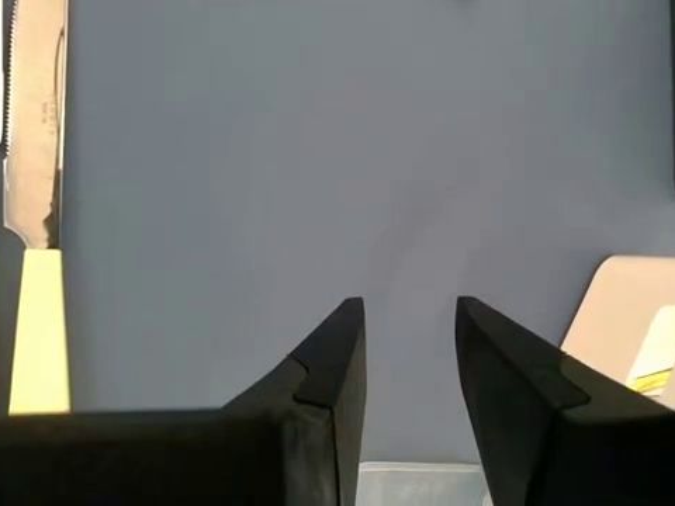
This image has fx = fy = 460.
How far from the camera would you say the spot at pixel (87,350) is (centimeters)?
17.7cm.
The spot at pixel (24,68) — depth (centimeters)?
15.6cm.
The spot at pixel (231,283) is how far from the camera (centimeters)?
19.6cm.
